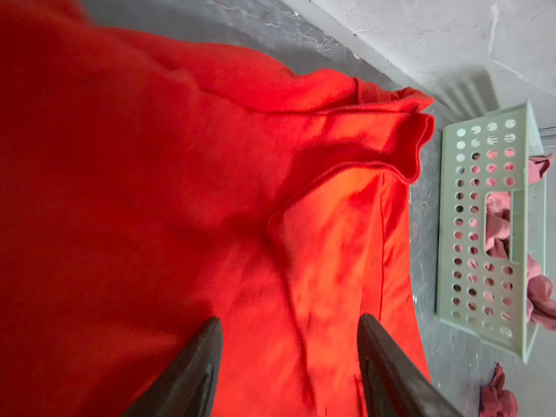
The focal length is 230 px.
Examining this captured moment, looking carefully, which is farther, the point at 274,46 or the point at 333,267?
the point at 333,267

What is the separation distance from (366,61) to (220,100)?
5.41 inches

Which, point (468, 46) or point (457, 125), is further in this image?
point (457, 125)

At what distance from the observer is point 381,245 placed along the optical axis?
18.7cm

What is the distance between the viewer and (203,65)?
9.9 cm

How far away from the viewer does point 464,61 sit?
23.9cm

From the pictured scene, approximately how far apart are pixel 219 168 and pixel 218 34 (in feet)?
0.189

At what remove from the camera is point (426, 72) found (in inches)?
10.26

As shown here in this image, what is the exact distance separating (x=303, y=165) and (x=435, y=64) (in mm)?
235

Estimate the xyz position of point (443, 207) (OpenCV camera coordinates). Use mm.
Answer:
(210, -2, 284)

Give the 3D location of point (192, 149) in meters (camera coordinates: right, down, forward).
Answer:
(-0.035, -0.023, 0.099)

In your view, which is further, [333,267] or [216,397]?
[333,267]

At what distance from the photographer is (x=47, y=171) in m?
0.077

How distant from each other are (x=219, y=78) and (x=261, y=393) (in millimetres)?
145

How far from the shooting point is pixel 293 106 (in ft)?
0.405

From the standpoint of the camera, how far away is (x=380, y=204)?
0.590 ft

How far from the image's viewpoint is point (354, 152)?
0.148 m
